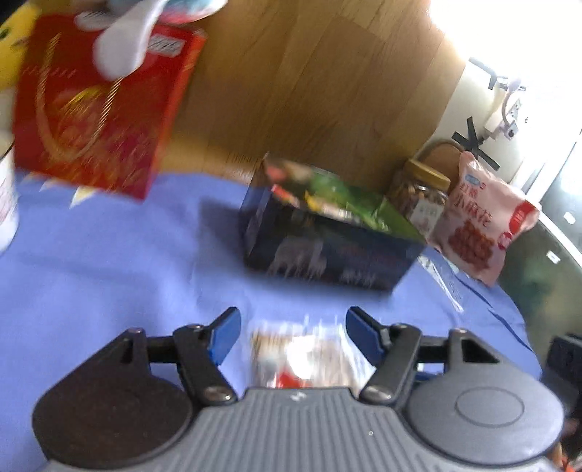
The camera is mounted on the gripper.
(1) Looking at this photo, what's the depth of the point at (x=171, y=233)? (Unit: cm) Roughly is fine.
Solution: 24 cm
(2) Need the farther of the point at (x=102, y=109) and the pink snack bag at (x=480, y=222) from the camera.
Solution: The pink snack bag
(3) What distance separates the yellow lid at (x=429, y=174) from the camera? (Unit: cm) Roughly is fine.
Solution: 40 cm
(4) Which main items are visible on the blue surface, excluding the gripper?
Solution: Dark open box, red bag, lidded jar, pink packet, white-and-red packet.
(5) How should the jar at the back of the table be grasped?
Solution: Firmly around its body, keeping it upright.
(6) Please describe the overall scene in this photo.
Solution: A black two-fingered gripper is positioned over a table with a blue covering, with a white-and-red packet between its fingers. Behind it stand a dark open box with colourful contents, a lidded jar, a pink packet and a red bag with a cord handle. A brown wooden surface and a bright light are visible in the background.
